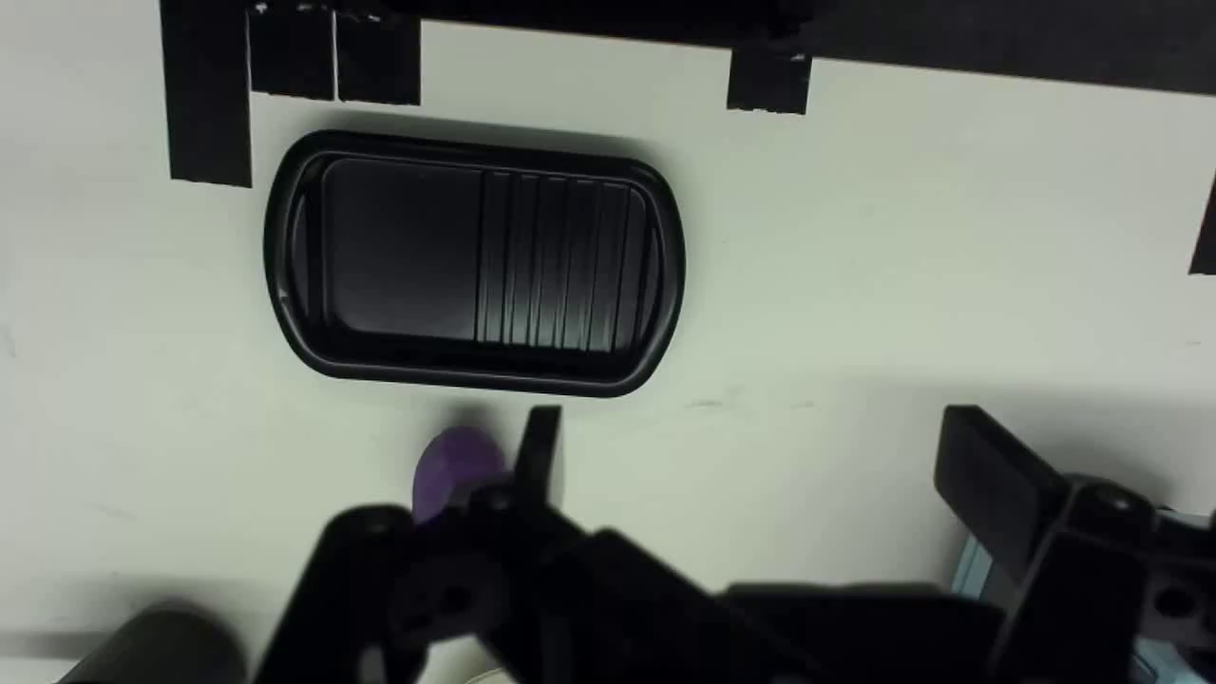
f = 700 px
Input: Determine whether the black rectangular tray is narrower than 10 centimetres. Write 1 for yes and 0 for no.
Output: 0
